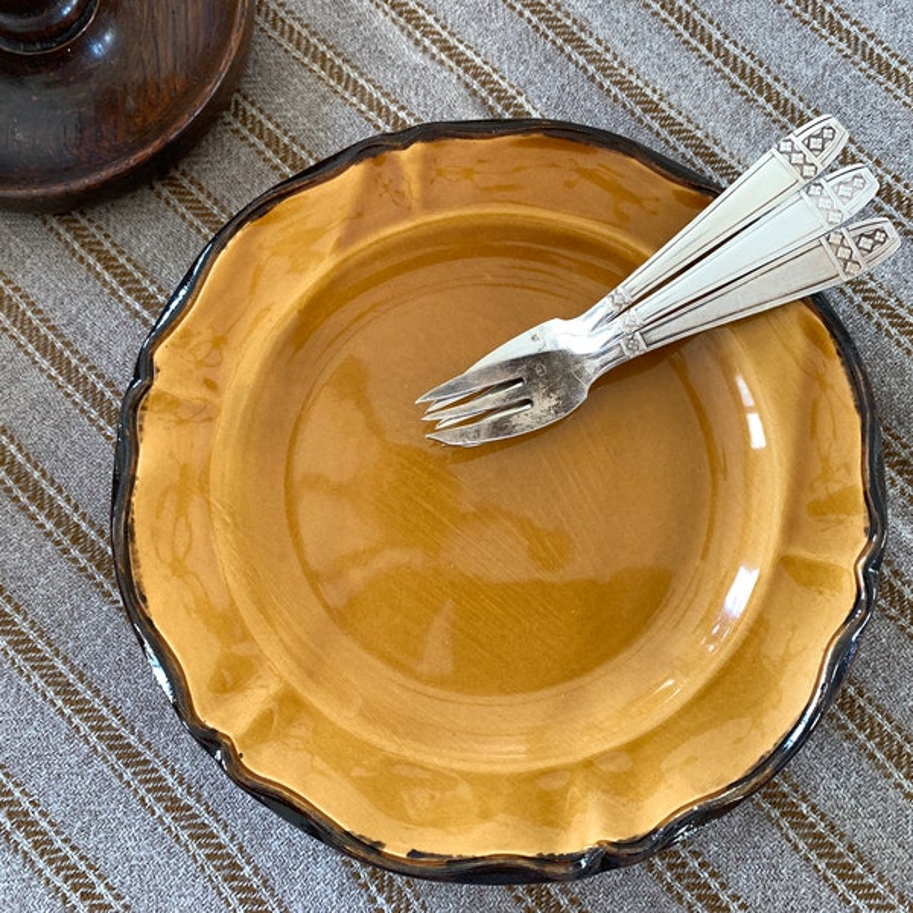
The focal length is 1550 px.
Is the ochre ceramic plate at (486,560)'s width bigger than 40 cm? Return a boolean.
False

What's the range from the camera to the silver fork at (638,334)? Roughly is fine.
Around 42 cm.

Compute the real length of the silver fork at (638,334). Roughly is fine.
Around 14 cm.

